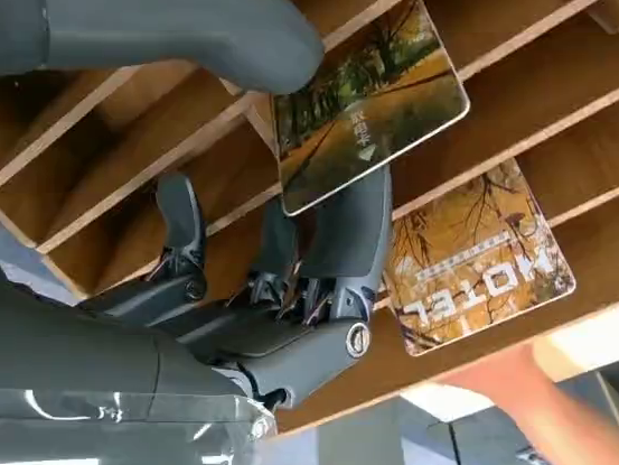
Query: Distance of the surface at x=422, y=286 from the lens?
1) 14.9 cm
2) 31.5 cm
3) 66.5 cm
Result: 1
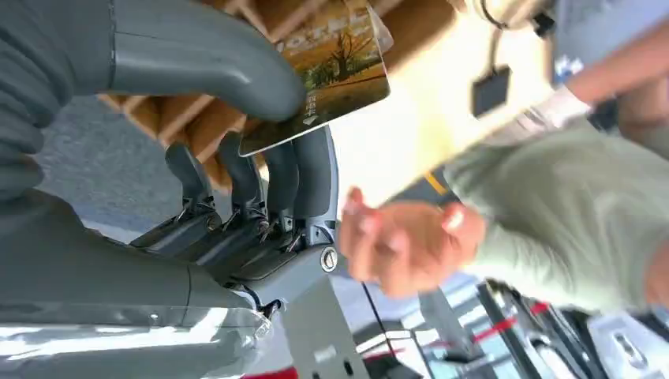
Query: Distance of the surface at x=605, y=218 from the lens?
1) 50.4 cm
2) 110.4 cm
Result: 1
